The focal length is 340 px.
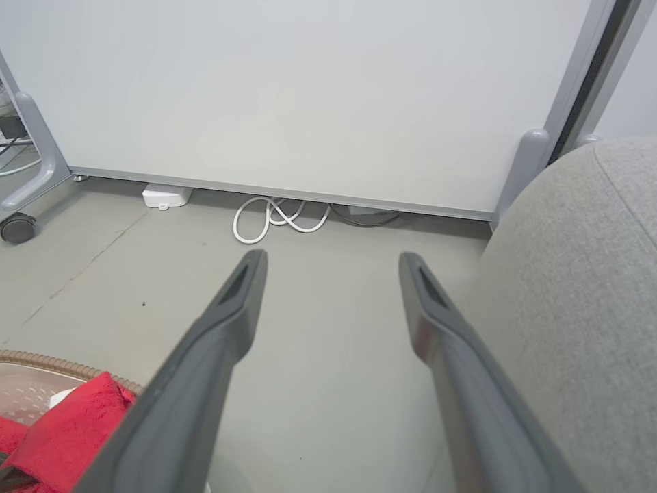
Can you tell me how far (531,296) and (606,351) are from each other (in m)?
0.078

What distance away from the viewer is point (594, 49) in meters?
0.425

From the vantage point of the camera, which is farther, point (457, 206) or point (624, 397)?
point (457, 206)

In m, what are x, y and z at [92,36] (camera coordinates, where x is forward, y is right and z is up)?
(0.553, -0.405, 0.359)

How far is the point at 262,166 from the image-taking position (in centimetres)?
65.8

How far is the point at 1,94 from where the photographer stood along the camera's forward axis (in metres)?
1.260

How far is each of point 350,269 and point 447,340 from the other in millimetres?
552

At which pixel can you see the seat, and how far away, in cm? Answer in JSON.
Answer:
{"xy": [640, 309], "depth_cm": 14.7}

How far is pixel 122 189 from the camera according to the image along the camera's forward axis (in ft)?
2.723

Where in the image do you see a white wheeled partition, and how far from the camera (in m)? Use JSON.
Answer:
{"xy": [311, 90], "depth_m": 0.539}

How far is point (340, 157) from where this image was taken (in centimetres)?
60.8

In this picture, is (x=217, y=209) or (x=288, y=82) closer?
(x=288, y=82)

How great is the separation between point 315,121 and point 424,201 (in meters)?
0.251

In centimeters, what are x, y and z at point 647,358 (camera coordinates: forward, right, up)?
(13.3, 13.6, -4.8)

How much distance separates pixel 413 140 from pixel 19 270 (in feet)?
2.528

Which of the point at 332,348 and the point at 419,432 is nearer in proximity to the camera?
the point at 419,432

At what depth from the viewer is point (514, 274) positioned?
0.263 meters

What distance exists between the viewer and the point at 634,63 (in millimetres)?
420

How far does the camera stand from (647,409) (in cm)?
12.3
